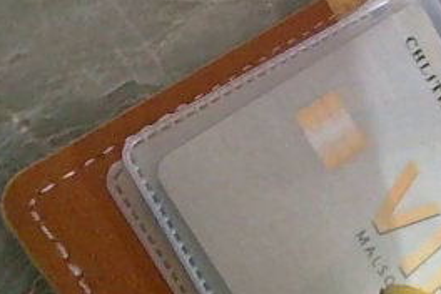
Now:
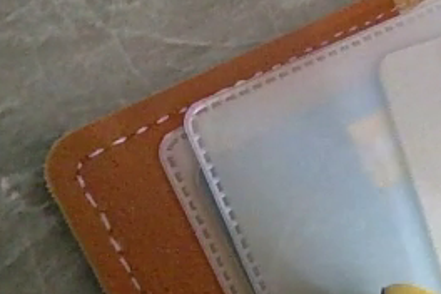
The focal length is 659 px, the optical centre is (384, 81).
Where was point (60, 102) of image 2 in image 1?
[63, 50]
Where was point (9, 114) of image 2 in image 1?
[19, 59]
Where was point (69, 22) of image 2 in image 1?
out of view
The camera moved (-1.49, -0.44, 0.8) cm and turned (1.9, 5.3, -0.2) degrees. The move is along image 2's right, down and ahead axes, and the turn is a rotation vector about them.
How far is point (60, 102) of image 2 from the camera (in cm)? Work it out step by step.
Same point in image 1: (63, 50)
Lens distortion: small
With the camera's turn undone = (63, 50) rotated by (-1.9, -5.3, 0.2) degrees = (-16, 70)
Disparity in x = -16 − 60 = -76 px
Pixels from centre = -16 − 384 = -400 px
Depth = (focal length × move right − pixels from centre × move ahead) / disparity = (659 × (-1.49) − (-400) × 0.8) / (-76) = (-981.91 − (-320)) / (-76) = -661.91 / (-76) = 8.7 cm
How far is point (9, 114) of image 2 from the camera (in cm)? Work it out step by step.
Same point in image 1: (19, 59)
Lens distortion: small
With the camera's turn undone = (19, 59) rotated by (-1.9, -5.3, 0.2) degrees = (-65, 79)
Disparity in x = -65 − 9 = -74 px
Pixels from centre = -65 − 384 = -449 px
Depth = (focal length × move right − pixels from centre × move ahead) / disparity = (659 × (-1.49) − (-449) × 0.8) / (-74) = (-981.91 − (-359.2)) / (-74) = -622.71 / (-74) = 8.4 cm
